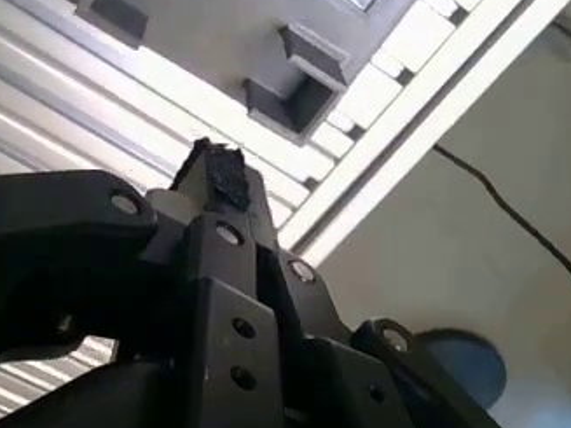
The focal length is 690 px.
[INFO] the point at 390,154 camera range: 40.0 cm
[INFO] the point at 461,395 camera range: 11.0 cm
[INFO] the point at 538,252 camera range: 147.1 cm
[INFO] the point at 372,262 camera range: 144.3 cm
[INFO] the point at 412,0 camera range: 34.4 cm
